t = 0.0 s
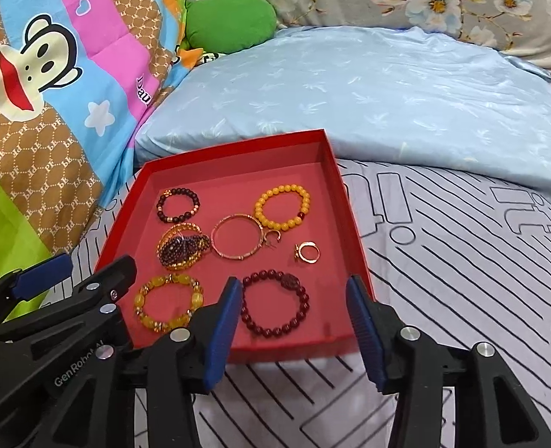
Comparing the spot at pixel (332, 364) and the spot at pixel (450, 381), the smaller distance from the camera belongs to the spot at pixel (450, 381).
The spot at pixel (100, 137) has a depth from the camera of 35.8 cm.
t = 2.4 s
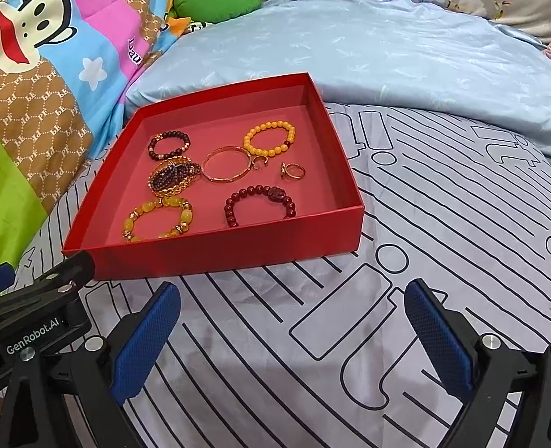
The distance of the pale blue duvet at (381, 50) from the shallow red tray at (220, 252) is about 44.7 cm.
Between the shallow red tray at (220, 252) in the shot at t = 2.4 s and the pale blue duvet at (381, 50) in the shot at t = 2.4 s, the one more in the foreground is the shallow red tray.
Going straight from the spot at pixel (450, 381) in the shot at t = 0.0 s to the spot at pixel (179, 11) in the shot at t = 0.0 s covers 96.4 cm.
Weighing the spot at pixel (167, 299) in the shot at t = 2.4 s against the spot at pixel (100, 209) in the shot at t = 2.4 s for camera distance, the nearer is the spot at pixel (167, 299) in the shot at t = 2.4 s.
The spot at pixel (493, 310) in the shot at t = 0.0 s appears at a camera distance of 16.3 cm.
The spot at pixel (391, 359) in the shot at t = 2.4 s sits 14.9 cm from the camera.
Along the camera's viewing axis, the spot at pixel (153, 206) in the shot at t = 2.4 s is 26.4 cm out.
